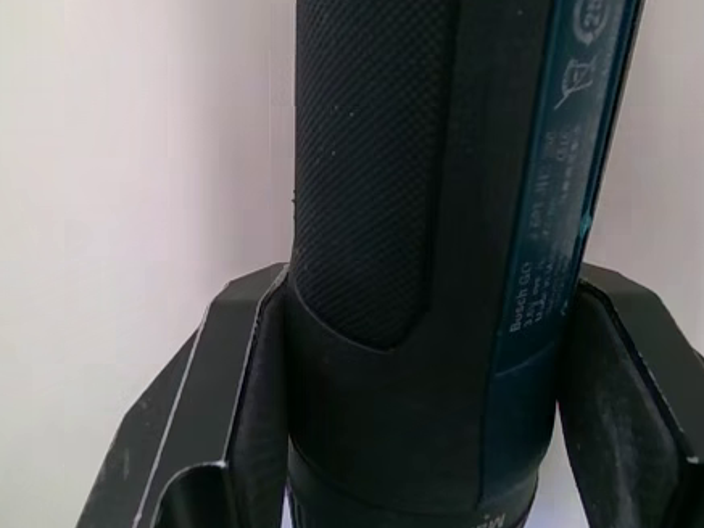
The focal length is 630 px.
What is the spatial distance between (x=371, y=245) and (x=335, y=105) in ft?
0.050

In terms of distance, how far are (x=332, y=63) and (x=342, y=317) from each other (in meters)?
0.028

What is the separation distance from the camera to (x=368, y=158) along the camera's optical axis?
2.53 inches

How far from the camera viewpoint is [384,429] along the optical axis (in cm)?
7.5

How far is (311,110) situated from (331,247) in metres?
0.015

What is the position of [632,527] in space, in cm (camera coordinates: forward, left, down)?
(6.7, -3.0, 2.8)

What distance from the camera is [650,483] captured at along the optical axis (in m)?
0.063

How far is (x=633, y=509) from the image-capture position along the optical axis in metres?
0.066

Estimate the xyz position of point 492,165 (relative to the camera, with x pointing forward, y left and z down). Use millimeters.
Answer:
(60, -13, -10)

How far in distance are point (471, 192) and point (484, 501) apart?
43mm

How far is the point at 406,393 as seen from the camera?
0.072 meters

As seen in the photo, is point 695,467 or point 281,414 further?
point 281,414

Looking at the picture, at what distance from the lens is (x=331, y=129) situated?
0.067m

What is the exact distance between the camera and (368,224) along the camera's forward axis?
67 mm

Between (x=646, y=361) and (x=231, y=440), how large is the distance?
0.141 ft

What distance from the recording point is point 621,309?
0.072 meters

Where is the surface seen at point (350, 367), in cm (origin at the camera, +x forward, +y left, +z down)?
(7.4, 0.0, 1.2)

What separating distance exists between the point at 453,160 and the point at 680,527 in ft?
0.137

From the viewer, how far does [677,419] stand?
0.197ft

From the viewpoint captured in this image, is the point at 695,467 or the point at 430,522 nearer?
the point at 695,467
